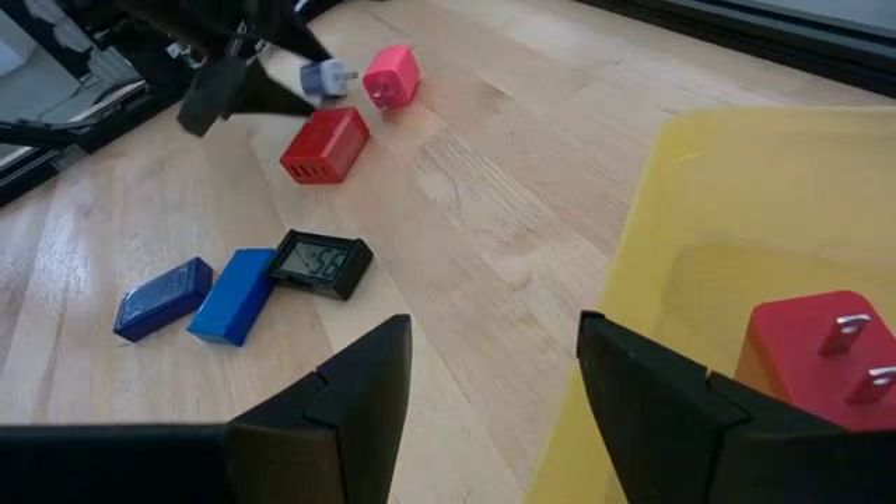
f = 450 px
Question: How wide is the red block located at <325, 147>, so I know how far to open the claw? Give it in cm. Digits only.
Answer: 6.9

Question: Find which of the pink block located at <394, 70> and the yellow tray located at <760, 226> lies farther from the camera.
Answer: pink block

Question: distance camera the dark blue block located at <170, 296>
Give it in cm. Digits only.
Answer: 29.3

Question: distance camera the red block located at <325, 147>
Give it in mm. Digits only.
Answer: 319

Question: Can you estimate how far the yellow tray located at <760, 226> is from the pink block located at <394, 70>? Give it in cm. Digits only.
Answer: 26.8

